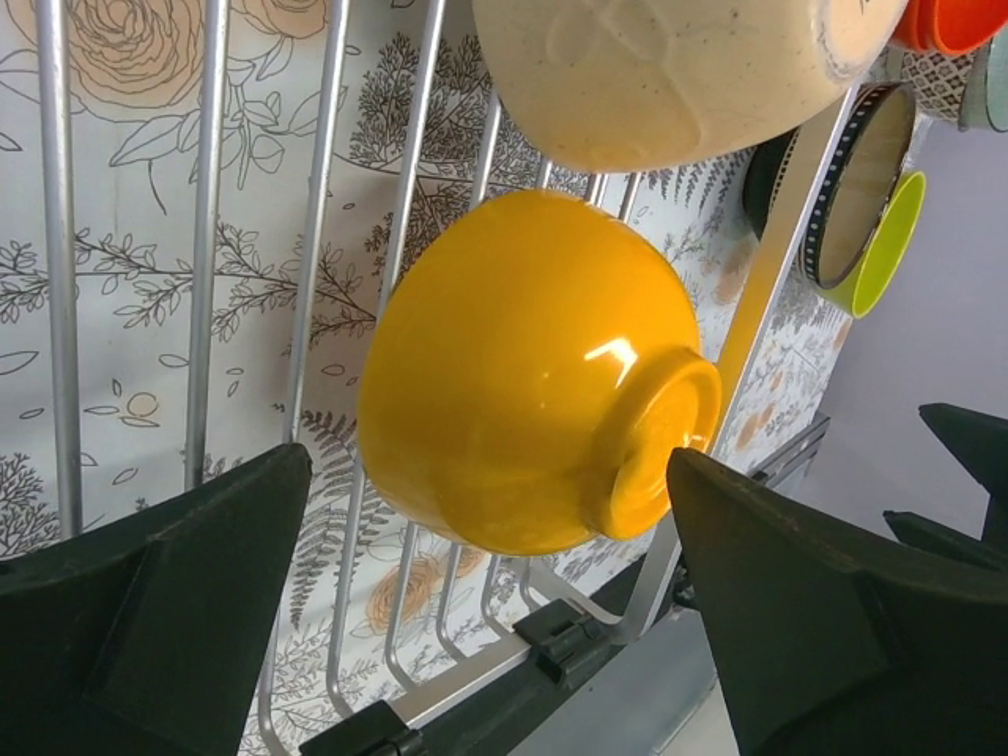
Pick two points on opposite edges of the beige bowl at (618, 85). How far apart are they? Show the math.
Real span ≈ 7.9 cm
Edge pixels: (496, 85), (848, 85)
Span in pixels = 848 - 496 = 352 px
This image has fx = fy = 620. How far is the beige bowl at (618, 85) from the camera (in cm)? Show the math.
Distance from the camera = focal length · real span / span in pixels = 620 · 7.9 / 352 = 13.9 cm
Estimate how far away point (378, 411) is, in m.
0.153
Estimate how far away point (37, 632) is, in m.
0.063
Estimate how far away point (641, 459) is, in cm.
14.9
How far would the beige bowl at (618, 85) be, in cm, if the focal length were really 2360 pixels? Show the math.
Distance from the camera = focal length · real span / span in pixels = 2360 · 7.9 / 352 = 53.0 cm
